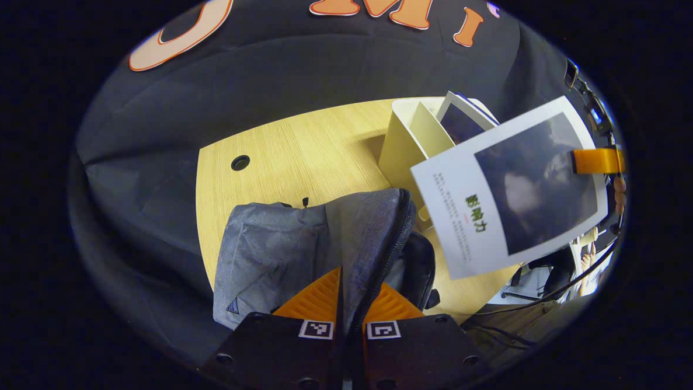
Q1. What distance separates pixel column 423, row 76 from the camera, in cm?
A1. 52.0 centimeters, roughly.

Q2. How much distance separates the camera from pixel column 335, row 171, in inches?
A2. Its depth is about 18.3 inches.

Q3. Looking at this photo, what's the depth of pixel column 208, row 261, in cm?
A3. It's 32.4 centimeters away.

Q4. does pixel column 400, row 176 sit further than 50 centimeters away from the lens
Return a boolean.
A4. False

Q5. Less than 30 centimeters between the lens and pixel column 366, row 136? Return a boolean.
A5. False

